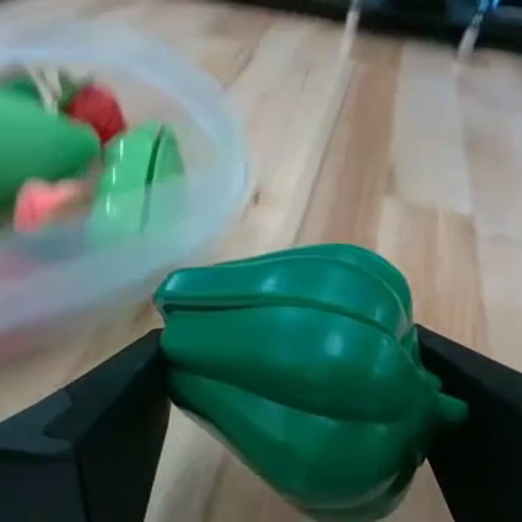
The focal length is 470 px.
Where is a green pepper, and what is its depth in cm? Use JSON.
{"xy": [296, 369], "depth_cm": 7.7}
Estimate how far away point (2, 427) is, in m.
0.063
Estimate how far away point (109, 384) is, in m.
0.076
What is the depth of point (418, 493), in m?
0.126
